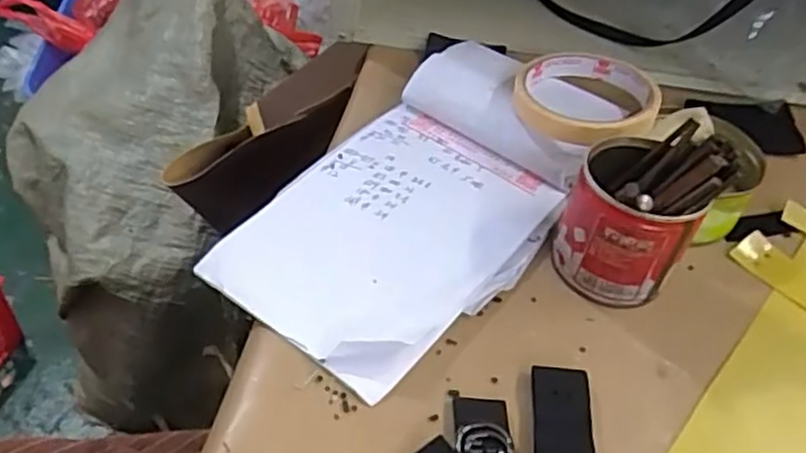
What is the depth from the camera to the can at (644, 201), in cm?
37.0
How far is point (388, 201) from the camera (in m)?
0.401
